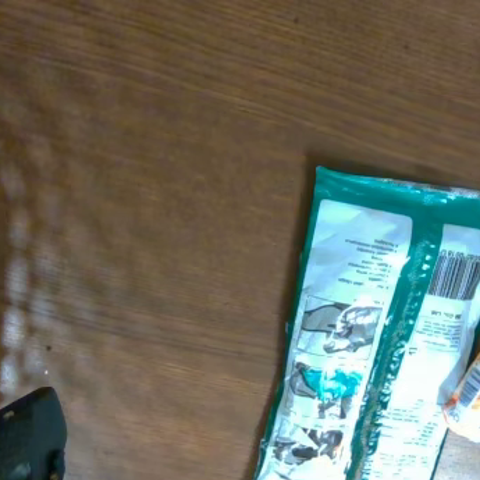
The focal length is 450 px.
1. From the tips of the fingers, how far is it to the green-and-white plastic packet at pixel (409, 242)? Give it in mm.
203 mm
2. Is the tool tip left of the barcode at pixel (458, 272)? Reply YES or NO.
YES
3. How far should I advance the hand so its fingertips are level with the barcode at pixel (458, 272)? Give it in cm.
18.4 cm
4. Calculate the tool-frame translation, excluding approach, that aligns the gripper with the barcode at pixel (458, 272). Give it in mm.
105 mm right, then 66 mm down
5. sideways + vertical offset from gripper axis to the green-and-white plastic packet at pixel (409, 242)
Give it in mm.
71 mm right, then 46 mm down
